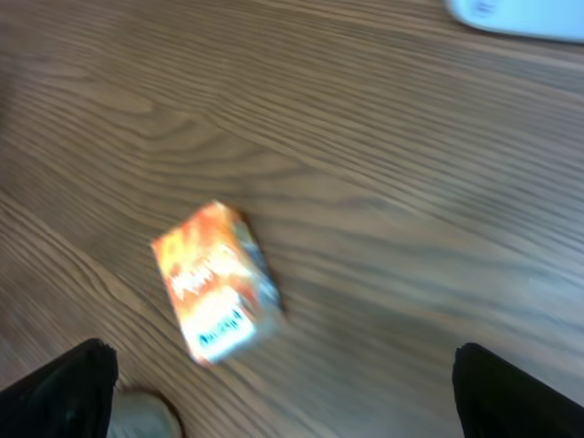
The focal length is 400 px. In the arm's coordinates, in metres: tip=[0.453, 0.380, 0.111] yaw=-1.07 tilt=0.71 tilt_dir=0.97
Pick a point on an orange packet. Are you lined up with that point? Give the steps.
Orange packet: at (224, 296)
Going straight down, the gripper lands at: (376, 327)
Error right in the picture ≈ -0.072 m
Error up in the picture ≈ 0.016 m
Picture right, in the arm's axes = (cos(yaw), sin(yaw)) = (cos(-1.07), sin(-1.07)) = (0.480, -0.877)
Picture up, in the arm's axes = (-sin(yaw), cos(yaw)) = (0.877, 0.480)
Move = error right * picture right + error up * picture up = -0.072 * (0.480, -0.877) + 0.016 * (0.877, 0.480) = (-0.021, 0.071) m
New position = tip + move = (0.453, 0.380) + (-0.021, 0.071) = (0.432, 0.451) m
Distance to move = sqrt((-0.021)^2 + 0.071^2) = 0.074 m
Lined up (within 0.02 m)? 0.074 >= 0.02, so no
